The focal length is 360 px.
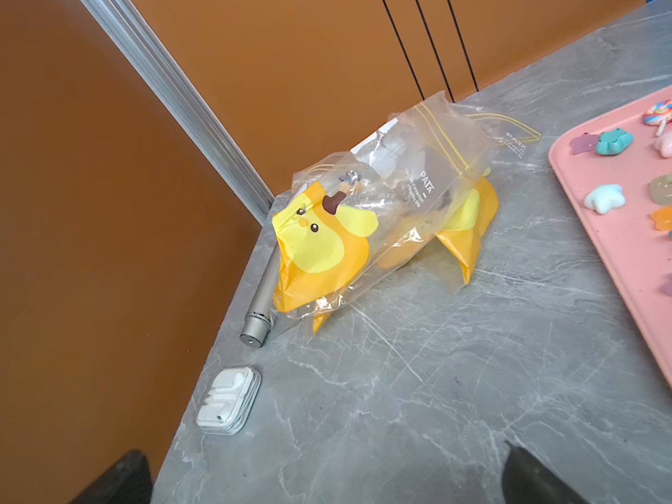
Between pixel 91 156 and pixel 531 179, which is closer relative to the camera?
pixel 531 179

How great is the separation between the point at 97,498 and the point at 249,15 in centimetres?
58.5

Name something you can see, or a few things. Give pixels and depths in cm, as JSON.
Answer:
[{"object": "pink tray", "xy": [635, 279], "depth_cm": 22.5}, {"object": "ziploc bag", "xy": [386, 207], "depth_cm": 31.0}, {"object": "cylinder", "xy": [260, 314], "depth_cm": 38.5}]

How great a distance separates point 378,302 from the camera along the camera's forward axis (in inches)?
13.30

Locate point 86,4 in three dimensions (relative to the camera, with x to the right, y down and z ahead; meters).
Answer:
(-0.343, -0.319, 0.502)

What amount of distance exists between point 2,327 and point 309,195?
285mm

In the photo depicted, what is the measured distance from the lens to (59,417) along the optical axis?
319 millimetres

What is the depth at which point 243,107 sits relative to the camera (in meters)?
0.611

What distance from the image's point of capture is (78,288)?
0.365 meters

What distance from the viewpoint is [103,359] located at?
36.5cm

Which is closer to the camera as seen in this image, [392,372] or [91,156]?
[392,372]

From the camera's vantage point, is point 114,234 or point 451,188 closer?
point 451,188

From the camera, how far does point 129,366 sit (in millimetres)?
385

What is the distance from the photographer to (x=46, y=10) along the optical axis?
1.439 feet

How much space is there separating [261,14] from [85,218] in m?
0.352

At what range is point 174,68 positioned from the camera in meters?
0.579

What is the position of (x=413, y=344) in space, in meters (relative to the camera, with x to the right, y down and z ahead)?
(0.060, 0.068, 0.285)

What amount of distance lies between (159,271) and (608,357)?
452 mm
